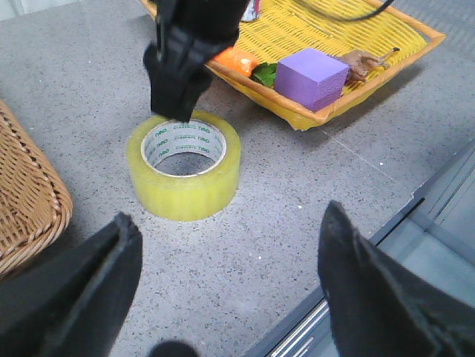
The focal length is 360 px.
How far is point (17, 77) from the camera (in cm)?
49.7
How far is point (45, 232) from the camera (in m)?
0.263
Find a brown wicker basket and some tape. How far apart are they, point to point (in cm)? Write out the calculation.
Brown wicker basket: pixel (35, 198), depth ≈ 30.9 cm
Tape: pixel (190, 197), depth ≈ 32.7 cm
Gap across the image ≈ 12.8 cm
Depth gap = 32.7 − 30.9 = 1.8 cm
Straight-line distance = √(gap across the image² + depth gap²) = √(12.8² + 1.8²) = 12.9 cm
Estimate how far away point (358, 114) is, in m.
0.474
